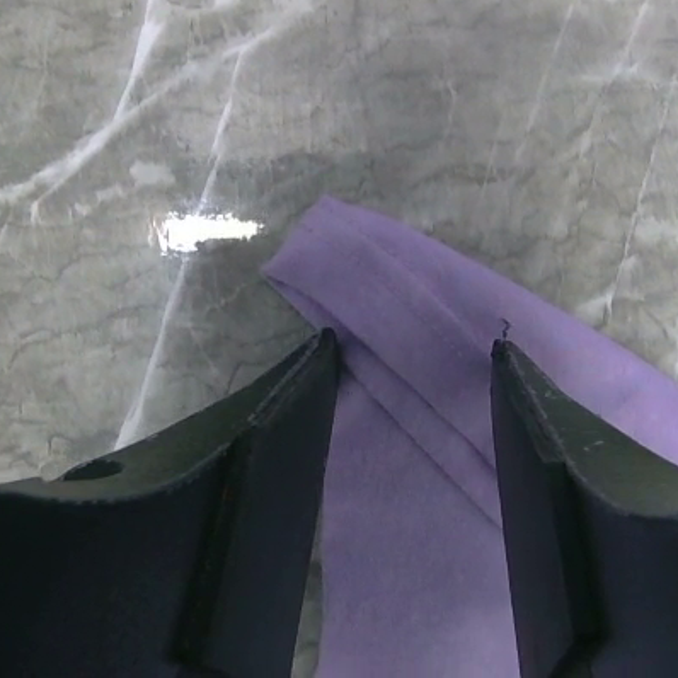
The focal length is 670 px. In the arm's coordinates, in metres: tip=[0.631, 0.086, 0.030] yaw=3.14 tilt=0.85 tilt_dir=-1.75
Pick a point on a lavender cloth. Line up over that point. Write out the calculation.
Lavender cloth: at (416, 591)
Going straight down, the gripper lands at: (407, 347)
Gap right in the picture ≈ 0.003 m
Gap up in the picture ≈ -0.061 m
Picture right, in the arm's axes = (cos(yaw), sin(yaw)) = (cos(3.14), sin(3.14)) = (-1.000, 0.002)
Picture up, in the arm's axes = (-sin(yaw), cos(yaw)) = (-0.002, -1.000)
Move = gap right * picture right + gap up * picture up = 0.003 * (-1.000, 0.002) + (-0.061) * (-0.002, -1.000) = (-0.003, 0.061) m
Goal = tip + move = (0.631, 0.086) + (-0.003, 0.061) = (0.628, 0.147) m
Distance to move = sqrt((-0.003)^2 + 0.061^2) = 0.061 m
Lined up to begin with (within 0.02 m)? 0.061 >= 0.02, so no
